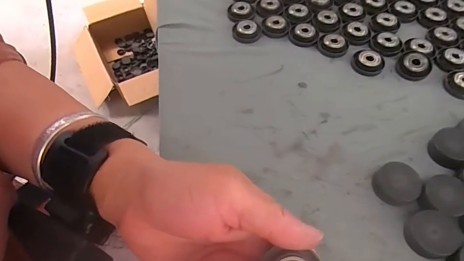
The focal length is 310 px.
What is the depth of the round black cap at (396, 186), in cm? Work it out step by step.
Edges: (371, 184), (422, 184)
Real size ≈ 4.2 cm
Apparent size = 422 - 371 = 51 px
Depth = focal length × real size / apparent size = 310 × 4.2 / 51 = 25.5 cm
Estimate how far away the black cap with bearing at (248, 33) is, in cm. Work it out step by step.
Edges: (232, 31), (261, 31)
Real size ≈ 3.3 cm
Apparent size = 261 - 232 = 29 px
Depth = focal length × real size / apparent size = 310 × 3.3 / 29 = 35.3 cm
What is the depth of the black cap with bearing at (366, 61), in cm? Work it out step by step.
Edges: (351, 63), (384, 63)
Real size ≈ 3.5 cm
Apparent size = 384 - 351 = 33 px
Depth = focal length × real size / apparent size = 310 × 3.5 / 33 = 32.9 cm
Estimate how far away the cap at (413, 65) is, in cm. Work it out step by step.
Edges: (395, 66), (432, 66)
Real size ≈ 3.8 cm
Apparent size = 432 - 395 = 37 px
Depth = focal length × real size / apparent size = 310 × 3.8 / 37 = 31.8 cm
